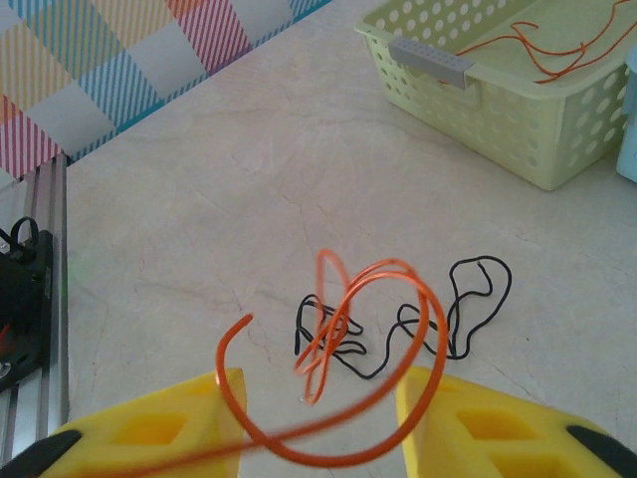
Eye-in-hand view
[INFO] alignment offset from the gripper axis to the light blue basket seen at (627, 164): Right: 0.187 metres, then up: 0.010 metres.
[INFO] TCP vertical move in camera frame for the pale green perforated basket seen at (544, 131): Up.
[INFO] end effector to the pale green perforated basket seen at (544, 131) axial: 0.160 metres.
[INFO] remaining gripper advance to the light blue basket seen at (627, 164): 0.163 metres.
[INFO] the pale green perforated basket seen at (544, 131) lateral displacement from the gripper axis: Right: 0.130 metres.
